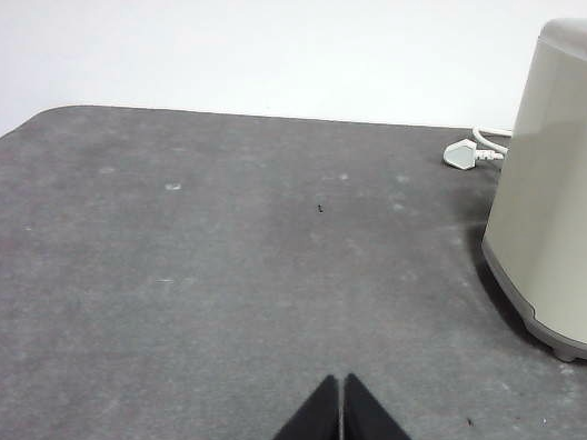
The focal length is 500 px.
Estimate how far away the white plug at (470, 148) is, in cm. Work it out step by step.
Physical size ~ 3.1 cm
Endpoints: (468, 139), (475, 165)
Apparent size = sqrt((475 - 468)**2 + (165 - 139)**2) = 27 px
Depth = focal length * physical size / apparent size = 500 * 3.1 / 27 = 57.4 cm
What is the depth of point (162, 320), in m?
0.324
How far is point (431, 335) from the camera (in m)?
0.334
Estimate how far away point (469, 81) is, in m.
0.710
